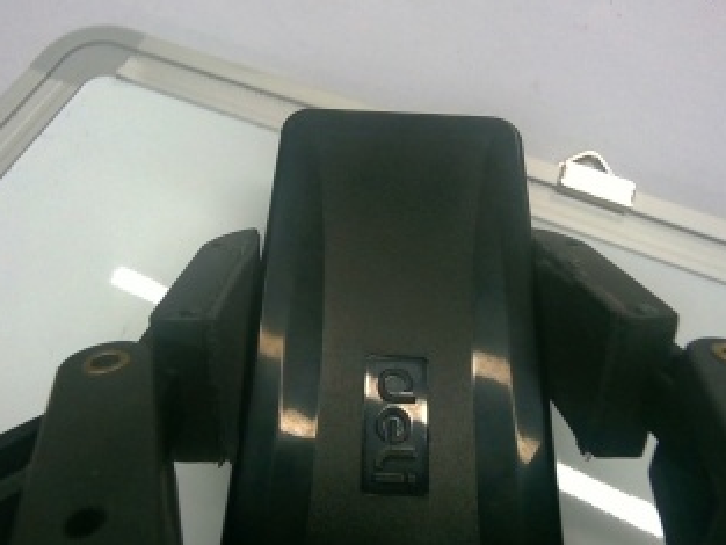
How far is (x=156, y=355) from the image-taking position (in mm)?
67

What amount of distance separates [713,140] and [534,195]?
0.224ft

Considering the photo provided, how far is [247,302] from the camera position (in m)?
0.081

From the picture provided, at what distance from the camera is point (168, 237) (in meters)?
0.127

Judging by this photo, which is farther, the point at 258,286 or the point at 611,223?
the point at 611,223

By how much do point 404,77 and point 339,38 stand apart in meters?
0.028

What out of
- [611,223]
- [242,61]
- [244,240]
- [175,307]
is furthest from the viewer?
[242,61]

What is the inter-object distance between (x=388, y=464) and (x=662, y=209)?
103 mm

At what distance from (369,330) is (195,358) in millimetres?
26

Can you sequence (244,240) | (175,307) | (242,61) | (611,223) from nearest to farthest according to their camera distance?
(175,307), (244,240), (611,223), (242,61)

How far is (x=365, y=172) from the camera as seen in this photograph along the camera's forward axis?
0.090m

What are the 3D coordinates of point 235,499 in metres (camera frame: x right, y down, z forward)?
(-0.018, 0.032, 0.070)

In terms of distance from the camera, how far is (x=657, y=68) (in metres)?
0.167

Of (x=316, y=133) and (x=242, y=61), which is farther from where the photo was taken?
(x=242, y=61)

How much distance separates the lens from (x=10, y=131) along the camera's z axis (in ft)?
0.454

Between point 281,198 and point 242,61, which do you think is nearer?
point 281,198

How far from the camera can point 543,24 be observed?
174 mm

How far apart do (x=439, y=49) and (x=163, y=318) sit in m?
0.140

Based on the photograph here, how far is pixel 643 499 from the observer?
104 millimetres

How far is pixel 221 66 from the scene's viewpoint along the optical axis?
0.147 m

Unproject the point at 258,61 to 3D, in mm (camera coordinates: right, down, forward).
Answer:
(-34, -69, 165)

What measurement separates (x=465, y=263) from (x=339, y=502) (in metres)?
0.041

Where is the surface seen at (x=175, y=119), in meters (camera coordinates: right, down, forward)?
(-0.053, -0.044, 0.142)
